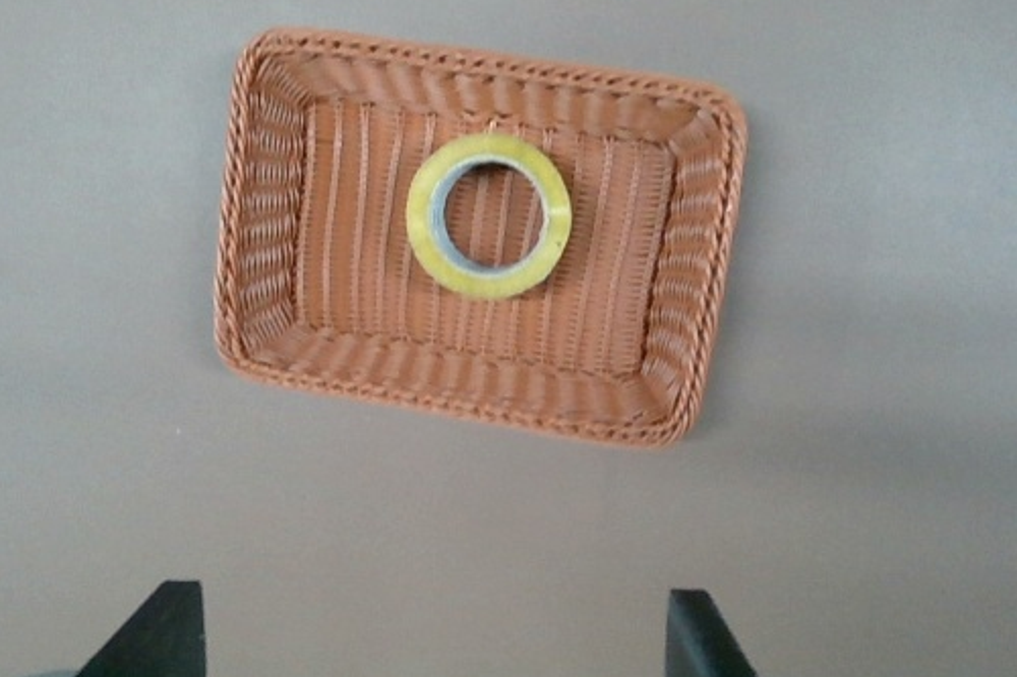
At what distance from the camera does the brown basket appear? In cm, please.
roughly 61.3 cm
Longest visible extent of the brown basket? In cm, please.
roughly 34.2 cm
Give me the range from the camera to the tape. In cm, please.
roughly 54.9 cm
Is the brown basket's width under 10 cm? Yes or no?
no
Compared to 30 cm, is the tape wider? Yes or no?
no
